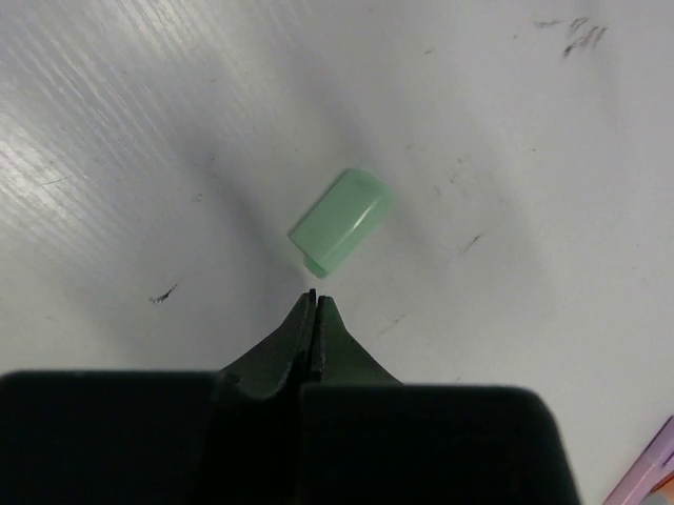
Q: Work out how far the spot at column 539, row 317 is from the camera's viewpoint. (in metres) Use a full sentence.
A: The range from the camera to the spot at column 539, row 317 is 0.244 metres.
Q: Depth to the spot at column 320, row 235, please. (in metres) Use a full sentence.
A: From the viewpoint of this photo, the spot at column 320, row 235 is 0.169 metres away.
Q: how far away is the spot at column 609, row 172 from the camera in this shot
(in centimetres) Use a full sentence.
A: From the viewpoint of this photo, the spot at column 609, row 172 is 22.2 centimetres away.
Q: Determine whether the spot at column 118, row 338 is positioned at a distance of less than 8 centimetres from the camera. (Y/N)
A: N.
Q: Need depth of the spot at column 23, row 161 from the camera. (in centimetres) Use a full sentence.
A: In this image, the depth of the spot at column 23, row 161 is roughly 13.0 centimetres.
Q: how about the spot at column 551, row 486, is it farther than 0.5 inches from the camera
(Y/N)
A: Y.
